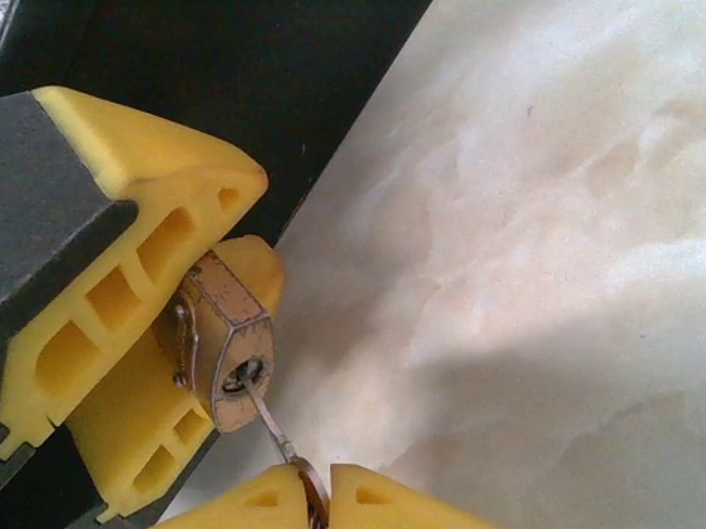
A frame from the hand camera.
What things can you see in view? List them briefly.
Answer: Yellow gripper fingers, a padlock, a key, a marbled surface
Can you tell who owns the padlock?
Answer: No, the photo can't show that.
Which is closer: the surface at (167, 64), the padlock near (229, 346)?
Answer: The padlock near (229, 346)
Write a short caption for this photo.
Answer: Yellow gripper fingers hold a worn padlock while another pair holds a key in its keyhole.
